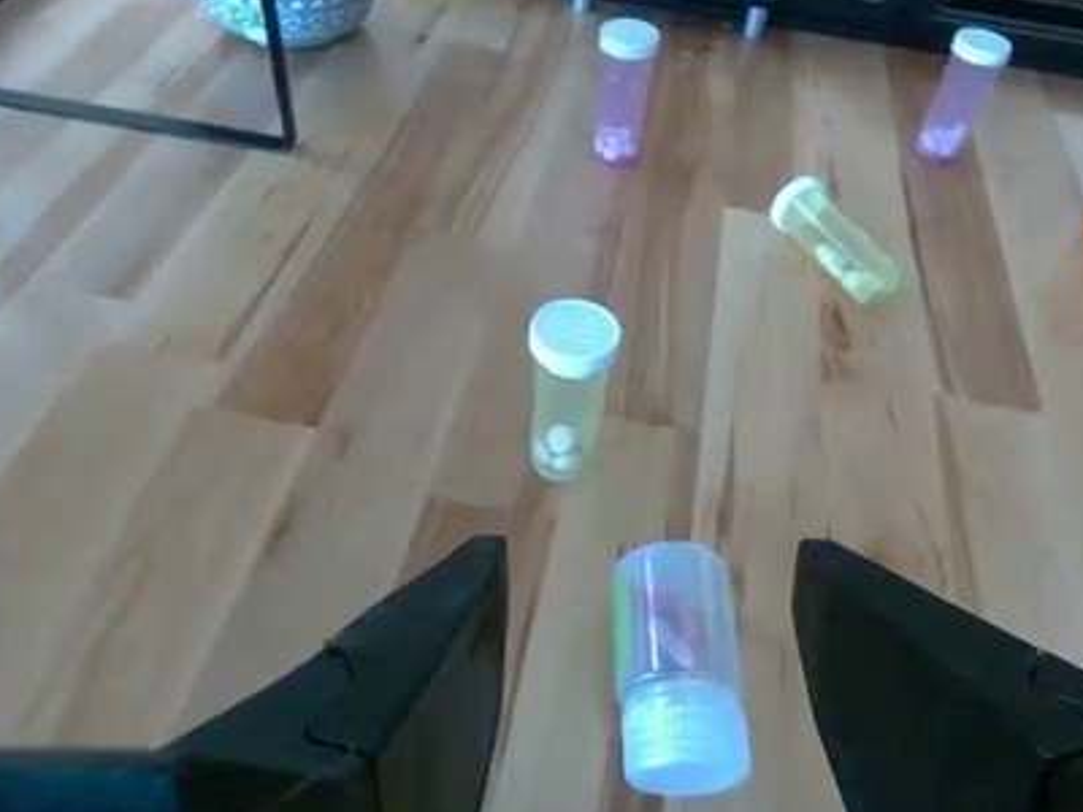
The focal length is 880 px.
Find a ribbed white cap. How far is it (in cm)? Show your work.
Location: (680, 724)
Edge pixels: (624, 742), (746, 732)
Apparent size = sqrt((746 - 624)**2 + (742 - 732)**2) = 122 px
Actual size ~ 3.1 cm
Distance from the camera = focal length * actual size / apparent size = 880 * 3.1 / 122 = 22.4 cm
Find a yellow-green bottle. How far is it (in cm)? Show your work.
Location: (808, 217)
Edge pixels: (783, 188), (881, 296)
Apparent size = sqrt((881 - 783)**2 + (296 - 188)**2) = 146 px
Actual size ~ 6.6 cm
Distance from the camera = focal length * actual size / apparent size = 880 * 6.6 / 146 = 39.8 cm
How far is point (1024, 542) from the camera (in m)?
0.301
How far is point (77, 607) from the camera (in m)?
0.254
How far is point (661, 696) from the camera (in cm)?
22.6
